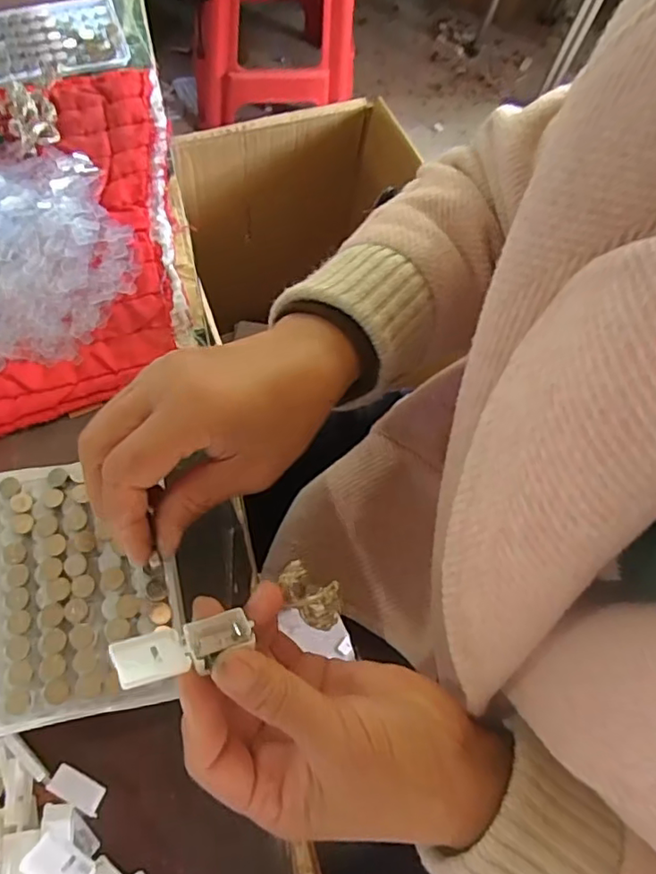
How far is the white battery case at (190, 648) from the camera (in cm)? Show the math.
Edge pixels: (113, 667), (252, 631)
Real size: about 5.6 cm
Size in pixels = sqrt((252 - 113)^2 + (667 - 631)^2) = 144 px
Focal length: about 580 px
Depth = focal length * real size / size in pixels = 580 * 5.6 / 144 = 22.6 cm
